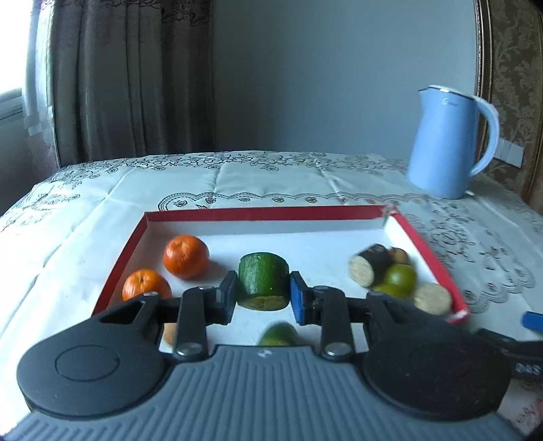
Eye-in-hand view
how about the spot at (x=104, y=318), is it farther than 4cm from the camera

yes

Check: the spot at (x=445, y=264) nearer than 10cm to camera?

no

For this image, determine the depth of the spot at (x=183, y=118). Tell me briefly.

About 108.8cm.

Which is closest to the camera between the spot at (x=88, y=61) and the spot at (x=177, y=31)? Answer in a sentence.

I'd say the spot at (x=88, y=61).

